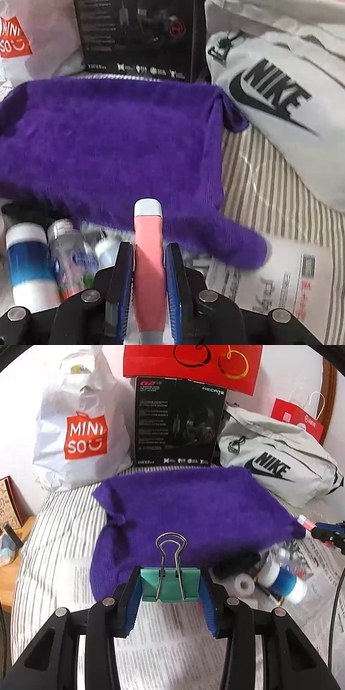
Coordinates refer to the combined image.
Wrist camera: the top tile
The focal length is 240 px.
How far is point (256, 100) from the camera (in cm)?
25.4
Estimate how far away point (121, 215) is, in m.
0.19
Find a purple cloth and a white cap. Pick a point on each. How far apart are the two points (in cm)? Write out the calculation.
Purple cloth: pixel (97, 141), depth ≈ 28.5 cm
White cap: pixel (148, 208), depth ≈ 13.0 cm
Difference across the image ≈ 9.3 cm
Depth difference = 28.5 - 13.0 = 15.5 cm
Total distance = √(difference across the image² + depth difference²) = √(9.3² + 15.5²) = 18.1 cm
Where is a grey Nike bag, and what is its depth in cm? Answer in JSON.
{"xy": [319, 91], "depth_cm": 17.6}
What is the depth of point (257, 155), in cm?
26.8
